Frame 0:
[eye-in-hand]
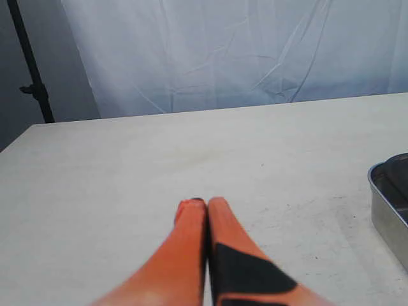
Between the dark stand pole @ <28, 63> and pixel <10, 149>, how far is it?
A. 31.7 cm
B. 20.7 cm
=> B
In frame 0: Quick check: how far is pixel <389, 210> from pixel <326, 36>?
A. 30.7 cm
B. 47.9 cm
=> B
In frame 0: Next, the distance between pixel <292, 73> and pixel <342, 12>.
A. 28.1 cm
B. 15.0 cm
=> B
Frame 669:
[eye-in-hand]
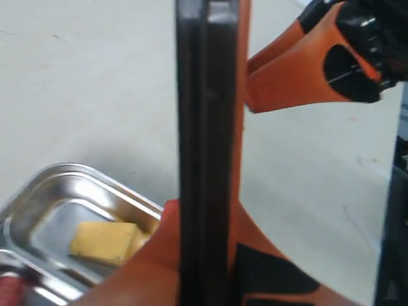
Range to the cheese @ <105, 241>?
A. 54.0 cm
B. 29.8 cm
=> B
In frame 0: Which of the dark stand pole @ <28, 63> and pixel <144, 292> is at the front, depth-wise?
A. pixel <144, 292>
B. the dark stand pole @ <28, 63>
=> A
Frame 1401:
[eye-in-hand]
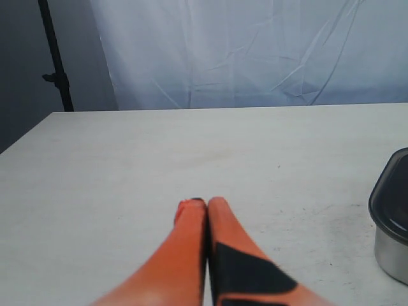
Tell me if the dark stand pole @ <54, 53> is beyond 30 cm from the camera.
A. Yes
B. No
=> A
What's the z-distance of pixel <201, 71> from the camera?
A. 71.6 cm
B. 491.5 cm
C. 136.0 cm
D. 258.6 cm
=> A
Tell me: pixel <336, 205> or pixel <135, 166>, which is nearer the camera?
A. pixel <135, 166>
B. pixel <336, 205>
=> B
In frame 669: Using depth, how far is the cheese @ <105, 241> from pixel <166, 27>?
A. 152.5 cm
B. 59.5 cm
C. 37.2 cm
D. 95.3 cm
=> C
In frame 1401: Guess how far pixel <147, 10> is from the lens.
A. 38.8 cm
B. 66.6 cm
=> B
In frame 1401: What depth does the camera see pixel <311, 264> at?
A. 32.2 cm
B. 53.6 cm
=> A
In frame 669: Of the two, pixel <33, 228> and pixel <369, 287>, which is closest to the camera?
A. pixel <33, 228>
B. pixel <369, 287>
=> A
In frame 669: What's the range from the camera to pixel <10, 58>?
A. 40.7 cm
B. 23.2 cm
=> A
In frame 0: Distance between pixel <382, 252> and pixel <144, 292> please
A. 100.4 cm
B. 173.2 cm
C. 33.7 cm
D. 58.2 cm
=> C
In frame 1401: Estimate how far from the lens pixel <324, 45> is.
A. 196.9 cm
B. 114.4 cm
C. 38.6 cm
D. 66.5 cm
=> D
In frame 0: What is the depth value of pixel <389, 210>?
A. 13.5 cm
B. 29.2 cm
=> B
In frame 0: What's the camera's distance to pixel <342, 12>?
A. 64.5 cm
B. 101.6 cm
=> A
